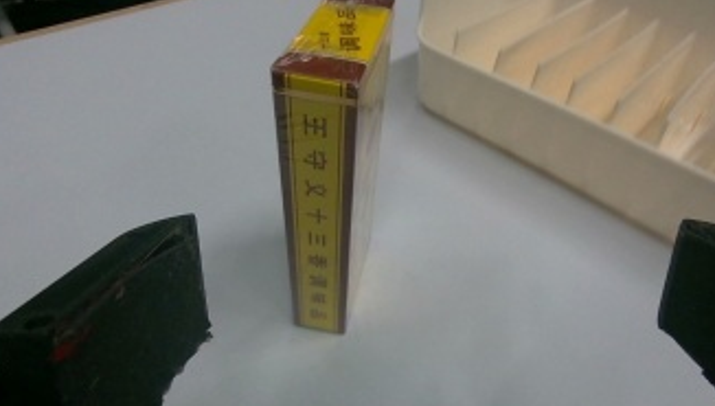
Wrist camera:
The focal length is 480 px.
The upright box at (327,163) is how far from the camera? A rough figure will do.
141 mm

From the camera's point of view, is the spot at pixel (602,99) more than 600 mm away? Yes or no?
No

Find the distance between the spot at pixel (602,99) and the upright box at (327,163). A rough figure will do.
219 mm

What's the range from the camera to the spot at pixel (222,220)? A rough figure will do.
253 mm

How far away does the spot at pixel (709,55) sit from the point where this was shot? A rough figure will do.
291 mm

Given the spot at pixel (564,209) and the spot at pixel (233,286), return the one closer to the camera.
The spot at pixel (233,286)

